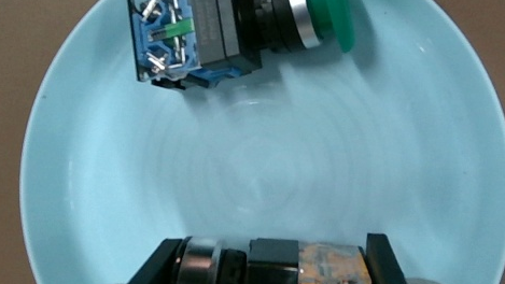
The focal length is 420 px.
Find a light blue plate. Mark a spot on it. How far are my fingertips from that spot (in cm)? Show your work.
Where the fingertips would meet: pixel (275, 252), depth ≈ 16.4 cm
Light blue plate: pixel (331, 144), depth ≈ 16.7 cm
Forward = object depth - fingertip depth = 16.7 - 16.4 = 0.3 cm
Right of the fingertips ≈ 2.2 cm
Down from the fingertips ≈ -4.2 cm
Distance = √(forward² + right² + down²) = √(0.3² + 2.2² + (-4.2)²) = 4.8 cm
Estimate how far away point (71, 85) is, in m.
0.172
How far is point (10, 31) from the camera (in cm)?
19.3
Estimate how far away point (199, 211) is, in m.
0.171
